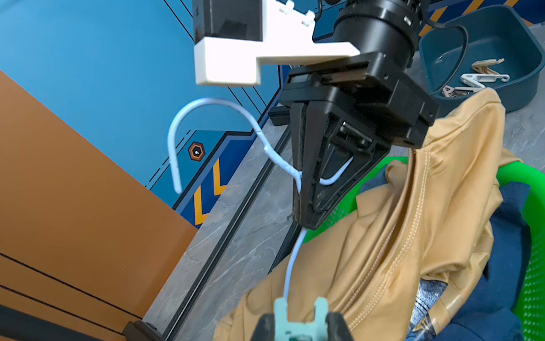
distant one of point x=423, y=194, the dark blue bin located at x=523, y=47:
The dark blue bin located at x=523, y=47.
range point x=473, y=27 to the dark blue bin located at x=523, y=47:
130 mm.
distance point x=7, y=81 to point x=436, y=211:
632 mm.
point x=472, y=51 camera depth:
559 mm.
point x=7, y=81 distance from viewpoint:
494 mm.
point x=117, y=237 distance from viewpoint:
606 mm.
depth to point x=436, y=211:
241 mm.
point x=423, y=194 / point x=117, y=237 distance:
579 mm.
